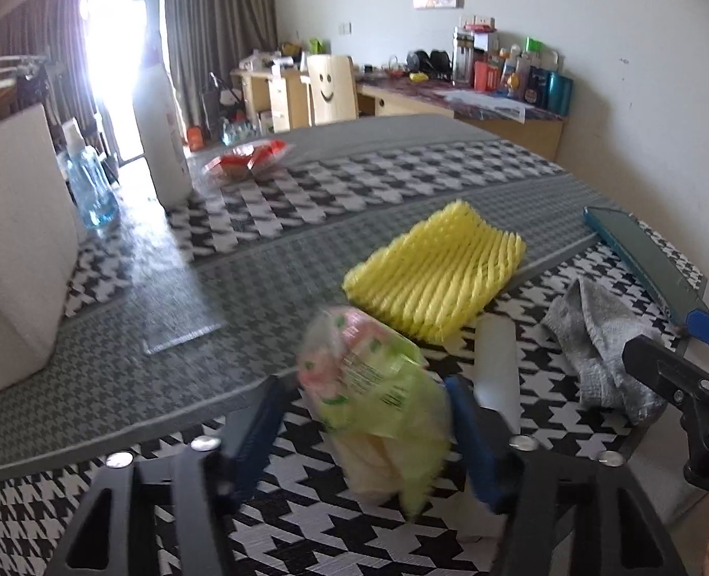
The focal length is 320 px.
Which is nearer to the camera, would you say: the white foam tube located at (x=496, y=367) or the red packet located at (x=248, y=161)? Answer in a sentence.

The nearer one is the white foam tube.

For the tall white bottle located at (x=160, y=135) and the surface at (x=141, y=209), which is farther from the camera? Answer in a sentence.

The farther one is the surface at (x=141, y=209).

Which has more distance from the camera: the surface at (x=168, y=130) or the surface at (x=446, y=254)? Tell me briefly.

Probably the surface at (x=168, y=130).

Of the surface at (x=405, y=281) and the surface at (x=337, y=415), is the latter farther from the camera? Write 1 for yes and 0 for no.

0

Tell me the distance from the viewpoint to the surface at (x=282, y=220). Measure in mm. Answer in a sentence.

The surface at (x=282, y=220) sits about 234 mm away.

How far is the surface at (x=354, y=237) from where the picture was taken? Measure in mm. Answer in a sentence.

The camera is 214 mm from the surface at (x=354, y=237).

